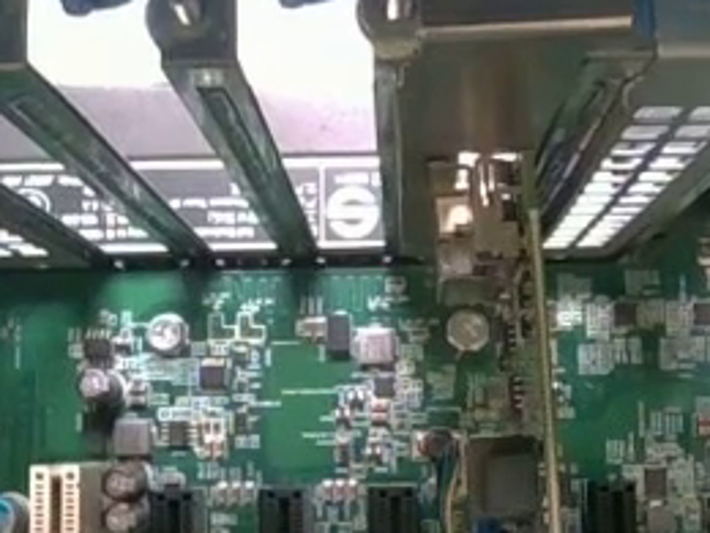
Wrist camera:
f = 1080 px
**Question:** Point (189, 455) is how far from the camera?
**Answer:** That's 20.8 centimeters.

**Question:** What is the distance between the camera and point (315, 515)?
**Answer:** Approximately 20.5 centimeters.

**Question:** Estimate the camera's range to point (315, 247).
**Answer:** 20.5 centimeters from the camera.

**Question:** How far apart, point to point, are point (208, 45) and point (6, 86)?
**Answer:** ~2.2 centimeters

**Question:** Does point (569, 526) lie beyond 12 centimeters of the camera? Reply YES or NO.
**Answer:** YES

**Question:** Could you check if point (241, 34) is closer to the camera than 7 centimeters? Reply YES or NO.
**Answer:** NO

